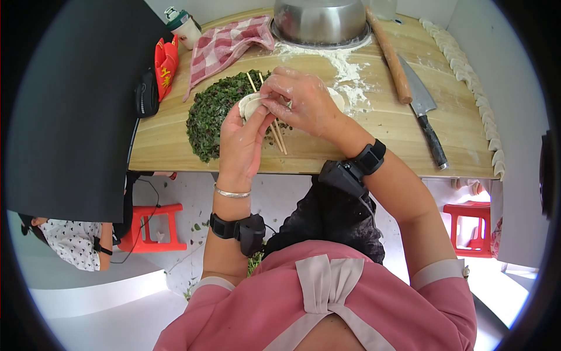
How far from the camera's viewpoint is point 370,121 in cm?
30.3

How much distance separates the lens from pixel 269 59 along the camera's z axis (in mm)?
375

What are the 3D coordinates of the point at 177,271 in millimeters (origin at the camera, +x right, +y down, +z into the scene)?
(-809, 762, 1110)

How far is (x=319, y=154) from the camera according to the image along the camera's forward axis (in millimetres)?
315

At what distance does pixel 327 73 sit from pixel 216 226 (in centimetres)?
37.3

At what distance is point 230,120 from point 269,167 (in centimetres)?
11.5

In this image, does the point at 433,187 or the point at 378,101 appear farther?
the point at 433,187

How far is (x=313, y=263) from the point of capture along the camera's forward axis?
264 millimetres

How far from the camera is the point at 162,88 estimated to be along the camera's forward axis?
38.8cm

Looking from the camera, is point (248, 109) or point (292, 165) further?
point (292, 165)

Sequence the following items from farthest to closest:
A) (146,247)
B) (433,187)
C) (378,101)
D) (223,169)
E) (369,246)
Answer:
(433,187)
(146,247)
(369,246)
(378,101)
(223,169)

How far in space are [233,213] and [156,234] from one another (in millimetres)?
1340

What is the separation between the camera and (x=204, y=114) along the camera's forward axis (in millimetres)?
326

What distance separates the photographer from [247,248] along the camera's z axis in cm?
26.6

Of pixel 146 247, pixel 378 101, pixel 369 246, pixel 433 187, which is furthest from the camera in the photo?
pixel 433 187

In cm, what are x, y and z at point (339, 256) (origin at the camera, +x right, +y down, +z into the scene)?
(12.3, 16.5, 32.7)

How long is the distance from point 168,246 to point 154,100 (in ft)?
3.118

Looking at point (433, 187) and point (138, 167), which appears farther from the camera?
point (433, 187)

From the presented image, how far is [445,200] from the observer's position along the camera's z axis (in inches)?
31.19

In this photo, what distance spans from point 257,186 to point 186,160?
71.3cm

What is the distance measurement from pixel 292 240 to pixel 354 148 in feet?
1.020

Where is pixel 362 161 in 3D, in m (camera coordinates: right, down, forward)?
(0.115, -0.019, 0.233)

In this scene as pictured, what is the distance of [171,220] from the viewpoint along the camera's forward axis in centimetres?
100.9
